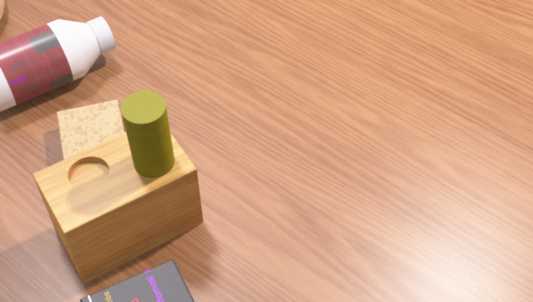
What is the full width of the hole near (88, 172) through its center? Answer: 2.8 centimeters
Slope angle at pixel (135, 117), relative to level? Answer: 0 degrees
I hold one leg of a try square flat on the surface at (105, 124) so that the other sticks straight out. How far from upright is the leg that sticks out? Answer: 0 degrees
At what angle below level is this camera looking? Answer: 51 degrees
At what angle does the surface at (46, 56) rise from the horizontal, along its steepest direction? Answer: 46 degrees
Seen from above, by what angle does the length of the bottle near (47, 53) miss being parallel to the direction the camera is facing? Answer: 57 degrees
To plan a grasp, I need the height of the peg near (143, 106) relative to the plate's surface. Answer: 5.5 centimeters
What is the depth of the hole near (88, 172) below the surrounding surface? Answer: 0.5 centimeters
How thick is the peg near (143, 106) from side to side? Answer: 2.8 centimeters
